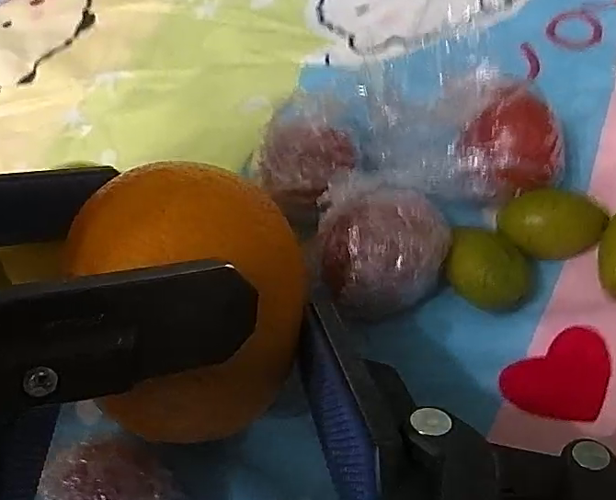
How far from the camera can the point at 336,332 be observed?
106 millimetres

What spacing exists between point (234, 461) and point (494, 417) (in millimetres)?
64

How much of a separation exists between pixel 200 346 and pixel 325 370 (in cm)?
2.5

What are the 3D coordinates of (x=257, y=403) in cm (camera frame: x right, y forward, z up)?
(-0.9, 11.4, -3.2)

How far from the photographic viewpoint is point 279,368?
4.40 inches

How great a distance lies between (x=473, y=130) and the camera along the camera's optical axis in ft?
0.49

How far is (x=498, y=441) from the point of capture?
123 millimetres

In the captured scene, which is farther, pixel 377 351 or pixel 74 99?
pixel 74 99

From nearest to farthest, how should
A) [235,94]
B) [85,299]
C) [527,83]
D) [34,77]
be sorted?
[85,299] < [527,83] < [235,94] < [34,77]

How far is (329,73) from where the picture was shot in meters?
0.22

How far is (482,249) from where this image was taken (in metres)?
0.14

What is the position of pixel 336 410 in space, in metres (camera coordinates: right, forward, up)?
(0.006, 0.096, -0.028)

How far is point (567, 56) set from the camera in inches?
7.24

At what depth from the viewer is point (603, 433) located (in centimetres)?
11.5

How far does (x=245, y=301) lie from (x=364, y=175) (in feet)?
0.26

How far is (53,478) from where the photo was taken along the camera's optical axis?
0.12 m

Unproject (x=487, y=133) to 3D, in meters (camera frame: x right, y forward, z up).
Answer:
(0.050, 0.148, 0.030)

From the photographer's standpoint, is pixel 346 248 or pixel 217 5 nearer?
pixel 346 248

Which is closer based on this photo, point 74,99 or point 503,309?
point 503,309

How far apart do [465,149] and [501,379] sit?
0.06m

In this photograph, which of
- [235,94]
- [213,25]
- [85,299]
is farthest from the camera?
[213,25]

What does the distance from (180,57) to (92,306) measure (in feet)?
0.72

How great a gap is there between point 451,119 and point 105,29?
25.3 cm
